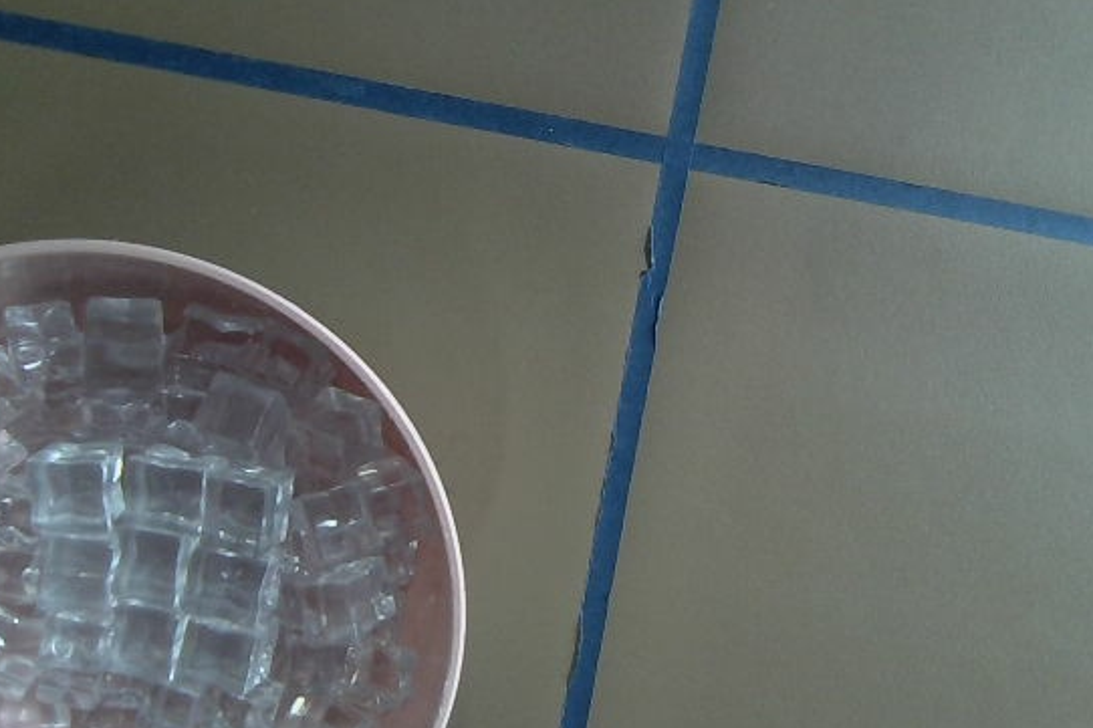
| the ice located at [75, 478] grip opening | 0.03 m |
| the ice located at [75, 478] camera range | 0.30 m |
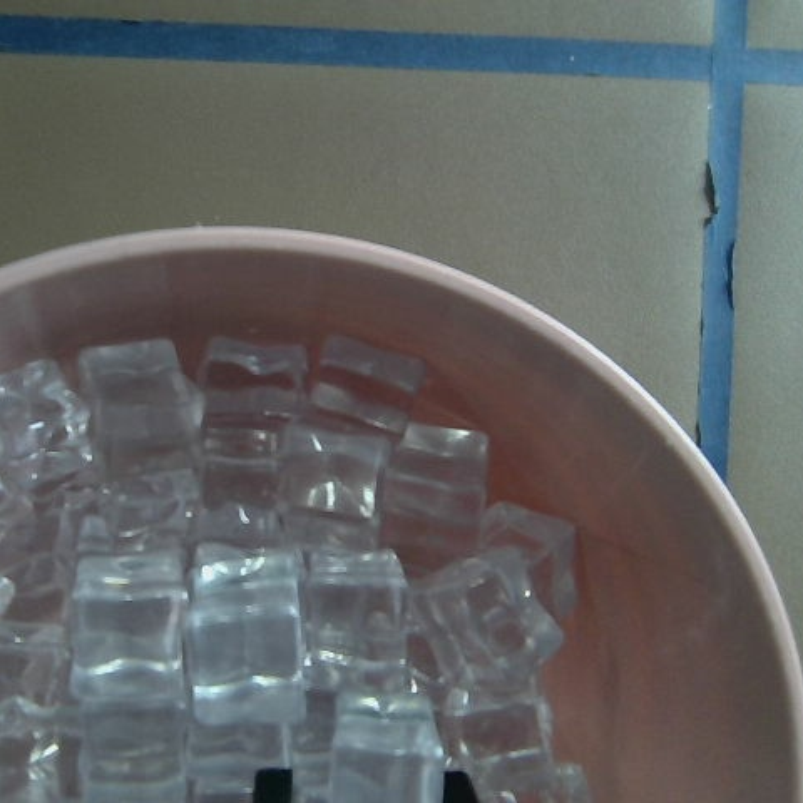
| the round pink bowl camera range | 0.16 m |
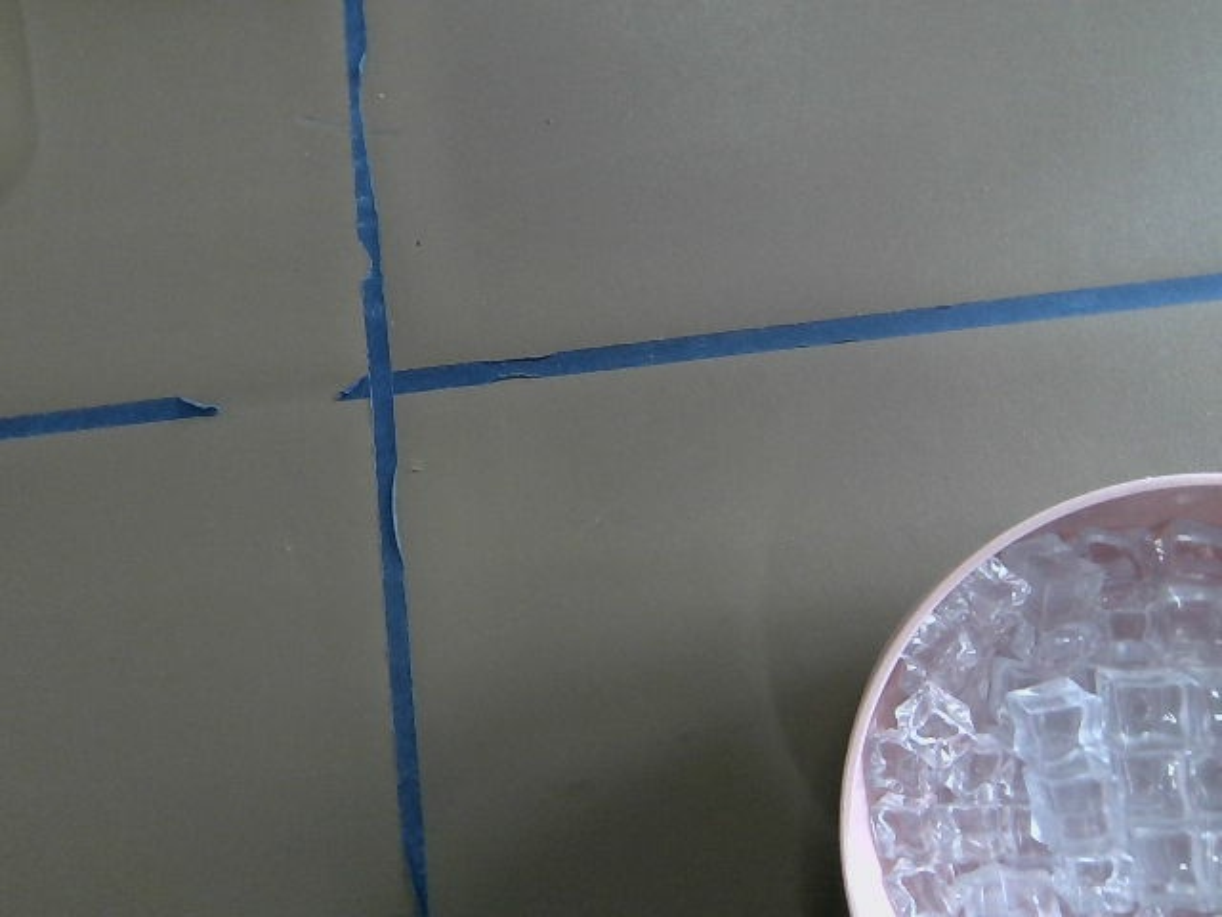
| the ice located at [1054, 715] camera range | 0.29 m |
